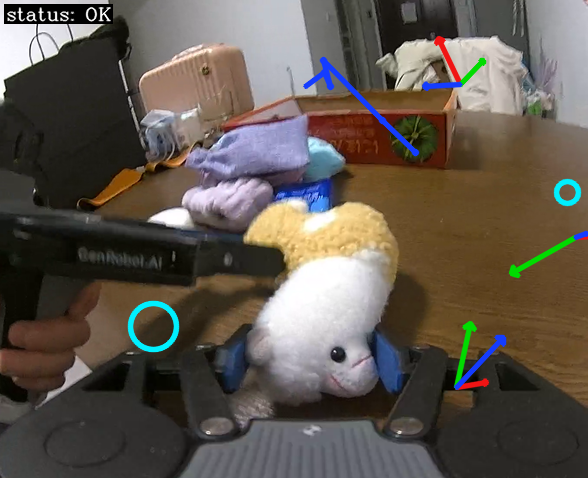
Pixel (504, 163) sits 13 in from the camera.
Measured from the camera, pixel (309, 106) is 25 in away.
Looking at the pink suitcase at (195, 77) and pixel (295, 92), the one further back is pixel (295, 92).
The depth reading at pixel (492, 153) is 15 in.
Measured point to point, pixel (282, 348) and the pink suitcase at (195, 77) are 33 in apart.
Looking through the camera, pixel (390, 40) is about 156 in away.
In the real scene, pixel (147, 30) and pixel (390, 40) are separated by 133 in, point to point.
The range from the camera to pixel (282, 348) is 5 in.
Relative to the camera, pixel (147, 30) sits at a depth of 127 in.
